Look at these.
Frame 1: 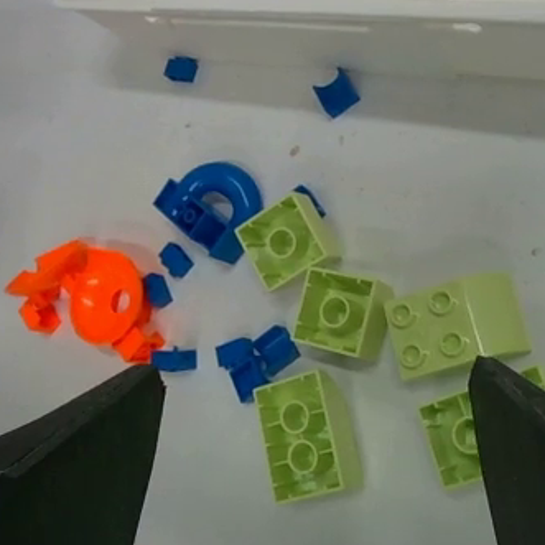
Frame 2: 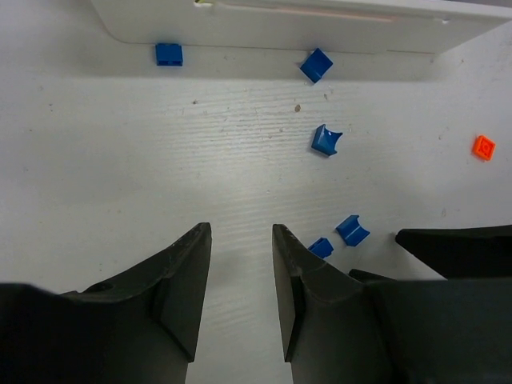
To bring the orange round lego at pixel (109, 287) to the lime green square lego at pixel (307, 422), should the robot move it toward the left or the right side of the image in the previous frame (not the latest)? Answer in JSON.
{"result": "right"}
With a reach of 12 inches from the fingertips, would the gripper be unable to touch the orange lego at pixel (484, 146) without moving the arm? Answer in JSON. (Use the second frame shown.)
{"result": false}
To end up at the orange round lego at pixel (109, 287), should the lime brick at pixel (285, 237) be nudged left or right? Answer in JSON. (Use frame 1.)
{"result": "left"}
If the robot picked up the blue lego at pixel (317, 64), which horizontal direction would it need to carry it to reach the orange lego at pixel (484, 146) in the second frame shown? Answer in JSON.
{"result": "right"}
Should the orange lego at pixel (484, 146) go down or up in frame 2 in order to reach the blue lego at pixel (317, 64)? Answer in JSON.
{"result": "up"}
